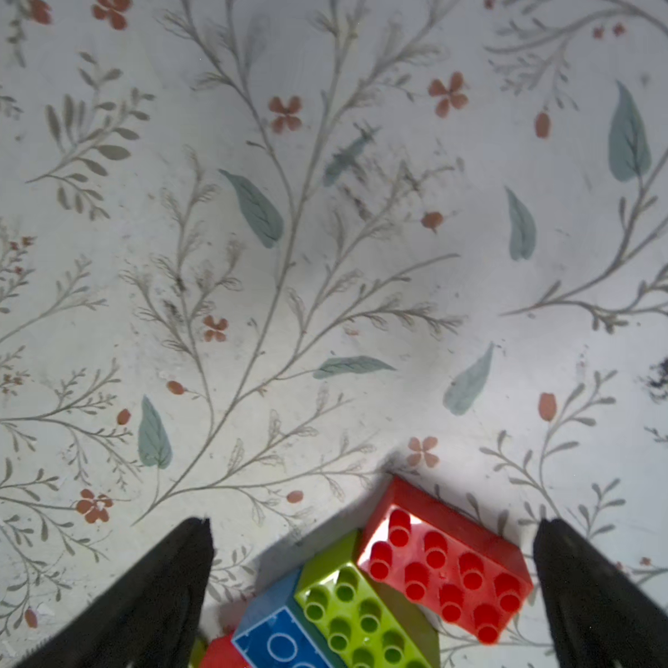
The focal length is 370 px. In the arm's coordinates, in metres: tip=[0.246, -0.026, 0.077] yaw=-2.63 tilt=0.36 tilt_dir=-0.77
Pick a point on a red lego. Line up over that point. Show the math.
Red lego: pixel (443, 572)
Where the gripper would land: (397, 432)
Gap right in the image: about 0.021 m
Gap up in the image: about -0.048 m
Image right, in the arm's axes = (cos(yaw), sin(yaw)) = (cos(-2.63), sin(-2.63)) = (-0.872, -0.490)
Image up, in the arm's axes = (-sin(yaw), cos(yaw)) = (0.490, -0.872)
Move = gap right * image right + gap up * image up = 0.021 * (-0.872, -0.490) + (-0.048) * (0.490, -0.872) = (-0.042, 0.032) m
New position = tip + move = (0.246, -0.026) + (-0.042, 0.032) = (0.204, 0.006) m
Length of the move = sqrt((-0.042)^2 + 0.032^2) = 0.053 m
Lined up before moving (within 0.02 m)? 0.053 >= 0.02, so no
